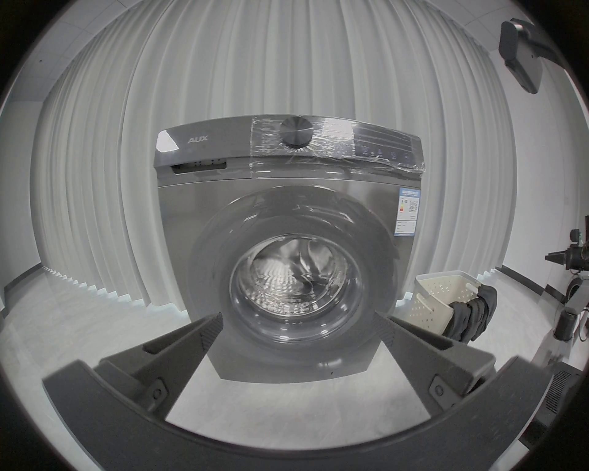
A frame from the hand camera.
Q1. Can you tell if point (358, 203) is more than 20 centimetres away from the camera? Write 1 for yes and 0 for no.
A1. 1

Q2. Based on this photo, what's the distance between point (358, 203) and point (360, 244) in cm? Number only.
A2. 8

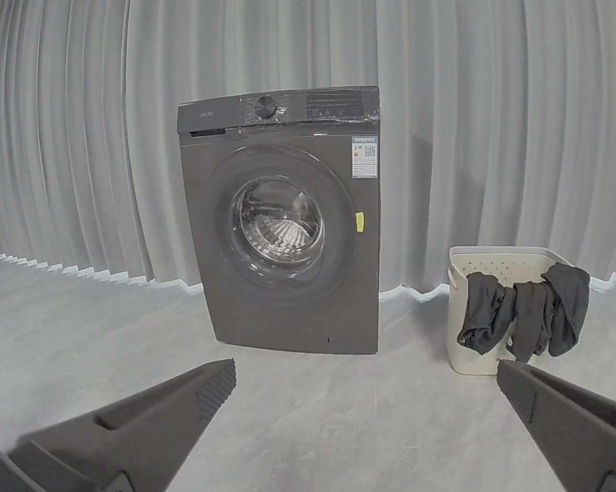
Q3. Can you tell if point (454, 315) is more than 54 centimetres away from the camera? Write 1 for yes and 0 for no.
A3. 1

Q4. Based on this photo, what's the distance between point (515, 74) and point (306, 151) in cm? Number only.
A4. 96

